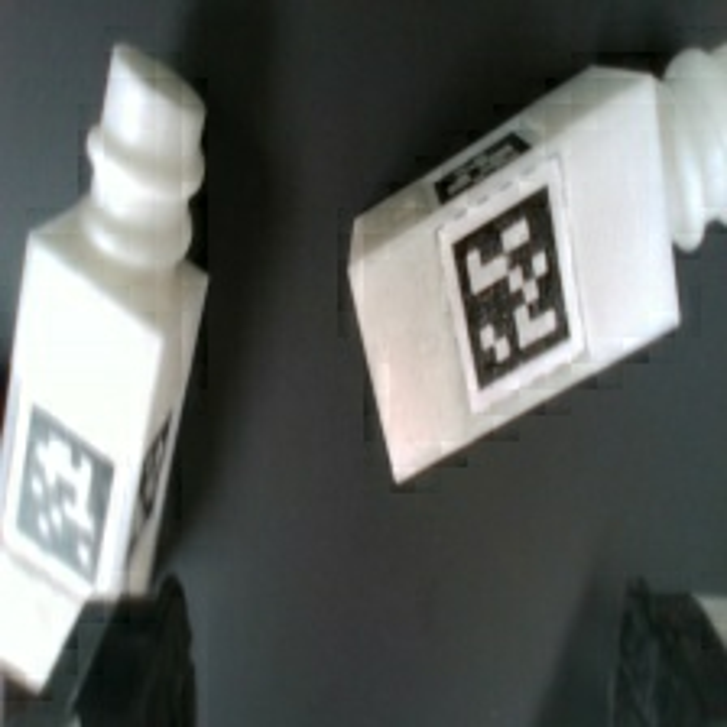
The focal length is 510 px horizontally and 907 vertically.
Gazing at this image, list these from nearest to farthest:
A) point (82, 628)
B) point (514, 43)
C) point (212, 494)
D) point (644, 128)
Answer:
1. point (82, 628)
2. point (644, 128)
3. point (514, 43)
4. point (212, 494)

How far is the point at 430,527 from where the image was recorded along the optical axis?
0.496 feet

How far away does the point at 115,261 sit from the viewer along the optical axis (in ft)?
0.368

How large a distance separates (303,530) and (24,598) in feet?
0.229

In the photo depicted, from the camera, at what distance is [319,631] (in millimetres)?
158

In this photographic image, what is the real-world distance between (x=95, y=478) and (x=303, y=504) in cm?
5.5

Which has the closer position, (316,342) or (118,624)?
(118,624)

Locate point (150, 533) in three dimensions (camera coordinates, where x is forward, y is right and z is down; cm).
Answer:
(14.5, -6.1, 2.8)

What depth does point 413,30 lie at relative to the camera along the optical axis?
12.7 centimetres

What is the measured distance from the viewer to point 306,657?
6.31 inches

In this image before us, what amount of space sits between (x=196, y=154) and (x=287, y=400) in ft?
0.151

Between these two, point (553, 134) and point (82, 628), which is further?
point (553, 134)

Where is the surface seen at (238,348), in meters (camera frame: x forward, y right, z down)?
(0.143, -0.036, -0.001)

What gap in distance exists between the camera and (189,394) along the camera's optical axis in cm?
14.5

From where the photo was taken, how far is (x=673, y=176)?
0.348 feet

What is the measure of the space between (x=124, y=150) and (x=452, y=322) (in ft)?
0.238

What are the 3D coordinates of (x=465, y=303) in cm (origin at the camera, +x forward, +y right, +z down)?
(10.8, 2.0, -0.6)

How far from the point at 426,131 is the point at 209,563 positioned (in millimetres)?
95

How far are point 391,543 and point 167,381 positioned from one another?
0.068 m

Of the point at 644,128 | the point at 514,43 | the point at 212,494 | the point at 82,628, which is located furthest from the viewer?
the point at 212,494

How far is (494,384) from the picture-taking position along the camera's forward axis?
111 mm

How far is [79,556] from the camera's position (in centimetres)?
12.1

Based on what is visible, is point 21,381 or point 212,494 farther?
point 212,494
